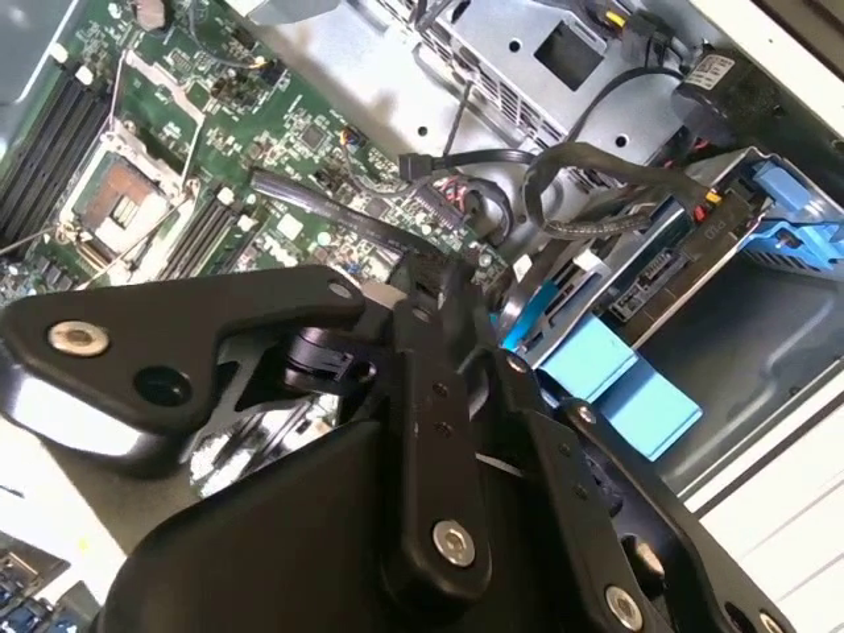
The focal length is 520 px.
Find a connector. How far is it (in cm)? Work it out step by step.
Pixel: (414, 165)
Edges: (398, 167), (434, 167)
Size in the image = 434 - 398 = 36 px
True size: about 2.0 cm
Distance from the camera = focal length * true size / size in the image = 520 * 2.0 / 36 = 28.9 cm
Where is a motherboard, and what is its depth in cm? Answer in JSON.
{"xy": [139, 148], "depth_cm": 32.9}
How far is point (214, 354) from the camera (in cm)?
7.7
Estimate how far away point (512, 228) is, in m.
0.32
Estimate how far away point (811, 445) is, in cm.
32.7
